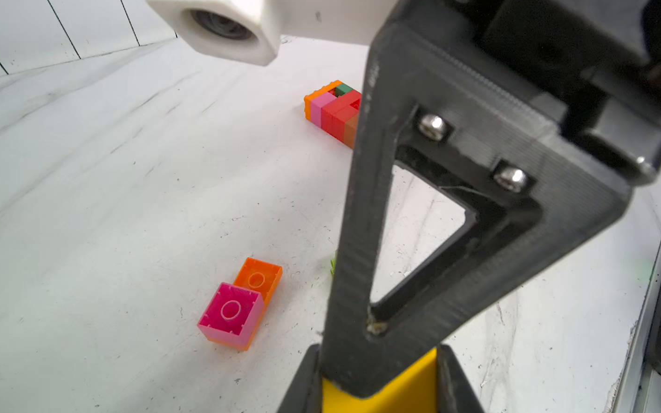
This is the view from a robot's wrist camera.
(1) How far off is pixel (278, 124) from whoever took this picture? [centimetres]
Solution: Roughly 40.7 centimetres.
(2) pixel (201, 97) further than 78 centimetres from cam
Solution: No.
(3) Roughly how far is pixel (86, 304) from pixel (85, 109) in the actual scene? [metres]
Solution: Around 0.240 metres, point to point.
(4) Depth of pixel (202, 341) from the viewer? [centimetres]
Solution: 25.9 centimetres or so.
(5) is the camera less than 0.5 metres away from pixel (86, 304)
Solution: Yes.
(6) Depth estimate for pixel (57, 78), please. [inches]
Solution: Looks like 17.3 inches.
